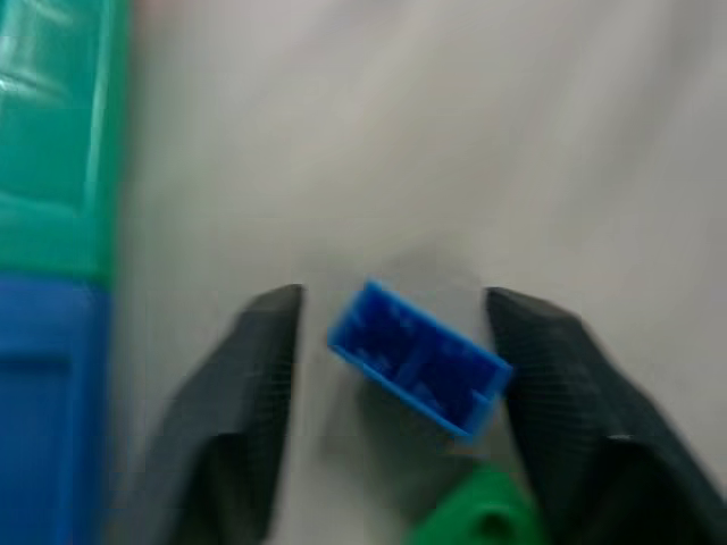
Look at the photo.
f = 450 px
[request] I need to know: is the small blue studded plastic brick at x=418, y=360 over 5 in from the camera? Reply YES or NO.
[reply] NO
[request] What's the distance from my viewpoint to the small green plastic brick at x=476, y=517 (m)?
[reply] ~0.080 m
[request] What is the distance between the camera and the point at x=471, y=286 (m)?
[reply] ~0.113 m
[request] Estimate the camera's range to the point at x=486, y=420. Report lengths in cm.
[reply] ~9.6 cm
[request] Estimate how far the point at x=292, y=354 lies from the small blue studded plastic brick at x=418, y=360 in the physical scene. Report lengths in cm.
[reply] ~2.6 cm
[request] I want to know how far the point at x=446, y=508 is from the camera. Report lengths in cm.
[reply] ~8.5 cm
